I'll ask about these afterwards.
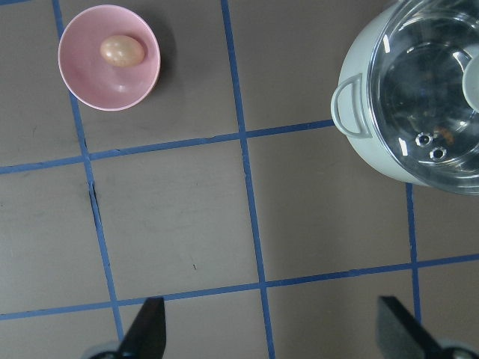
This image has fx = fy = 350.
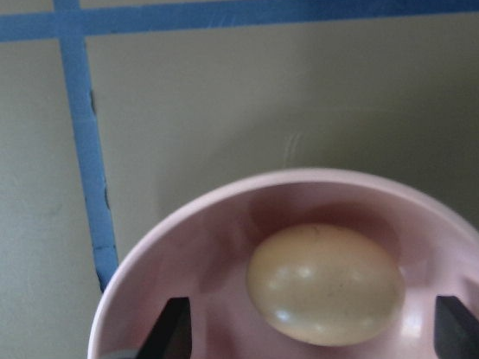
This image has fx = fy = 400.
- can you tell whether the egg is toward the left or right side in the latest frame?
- right
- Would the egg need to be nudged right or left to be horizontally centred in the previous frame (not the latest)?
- right
